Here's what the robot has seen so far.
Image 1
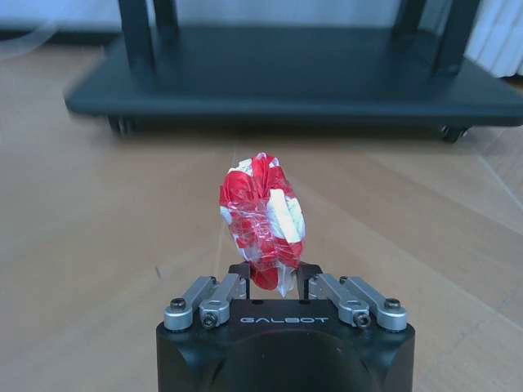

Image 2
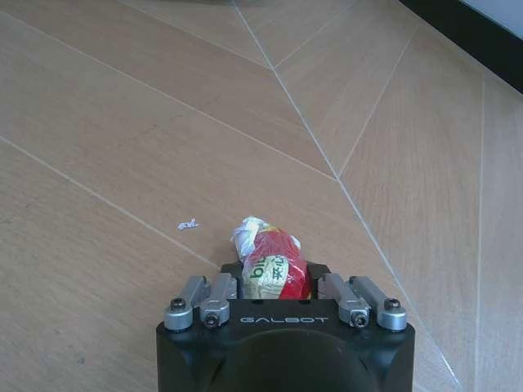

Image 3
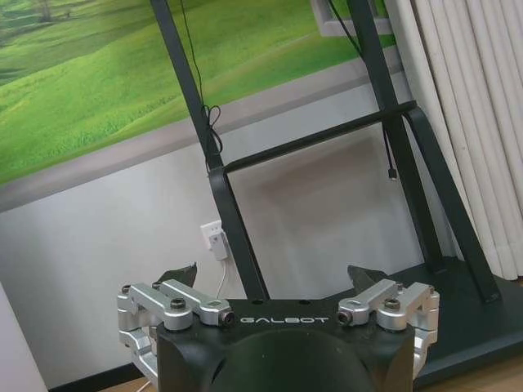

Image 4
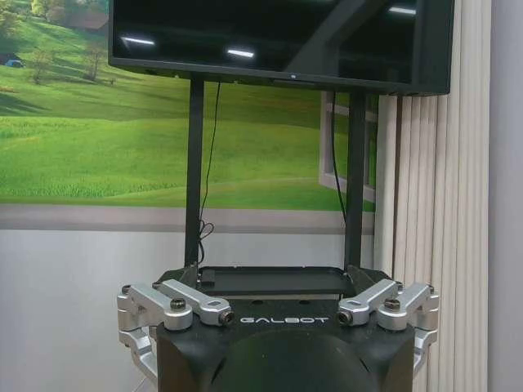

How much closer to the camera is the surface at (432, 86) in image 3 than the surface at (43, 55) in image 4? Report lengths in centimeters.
16 centimetres.
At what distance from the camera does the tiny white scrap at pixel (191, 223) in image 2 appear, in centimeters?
24 centimetres.
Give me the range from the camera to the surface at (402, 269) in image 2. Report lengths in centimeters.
25 centimetres.
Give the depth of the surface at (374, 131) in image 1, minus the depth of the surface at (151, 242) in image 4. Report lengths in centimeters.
-51 centimetres.
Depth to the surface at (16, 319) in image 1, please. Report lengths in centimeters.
31 centimetres.
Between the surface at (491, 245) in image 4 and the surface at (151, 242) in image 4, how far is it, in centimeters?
114 centimetres.
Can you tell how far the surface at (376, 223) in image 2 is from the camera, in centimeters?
28 centimetres.
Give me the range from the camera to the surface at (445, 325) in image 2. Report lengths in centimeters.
23 centimetres.
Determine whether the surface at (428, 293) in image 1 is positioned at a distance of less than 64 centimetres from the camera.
Yes.
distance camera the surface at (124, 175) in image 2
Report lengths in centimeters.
26 centimetres.
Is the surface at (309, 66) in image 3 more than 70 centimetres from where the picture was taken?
Yes.
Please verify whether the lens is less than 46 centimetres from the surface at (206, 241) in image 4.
No.
